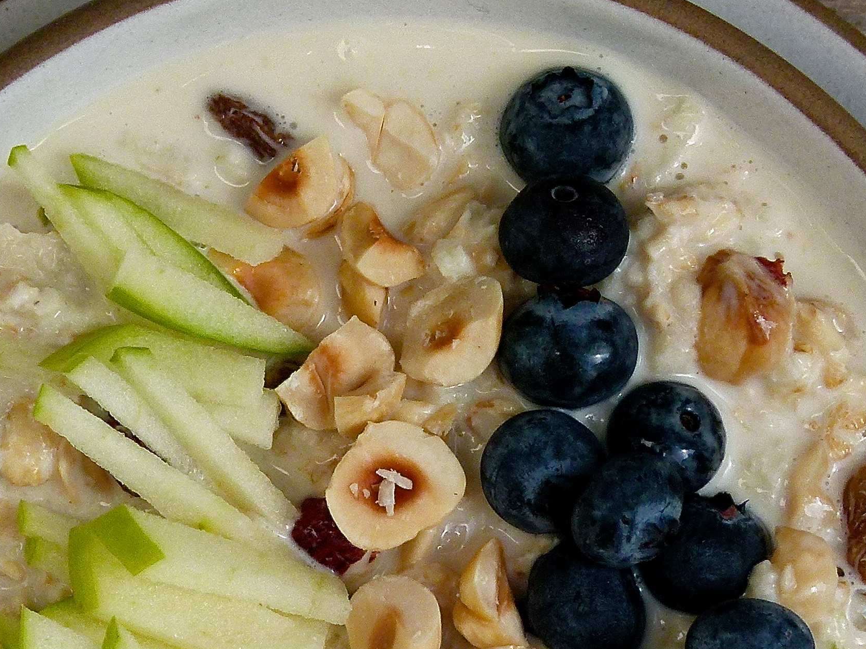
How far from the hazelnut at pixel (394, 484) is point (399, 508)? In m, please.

Best guess: 0.003m.

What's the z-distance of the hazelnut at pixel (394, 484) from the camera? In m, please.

It's about 0.255m away.

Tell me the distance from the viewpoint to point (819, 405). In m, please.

The depth is 0.264m.

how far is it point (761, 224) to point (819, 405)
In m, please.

I get 0.023m.

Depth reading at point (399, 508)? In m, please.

Roughly 0.255m from the viewpoint.

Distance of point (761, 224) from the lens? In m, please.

About 0.266m from the camera.

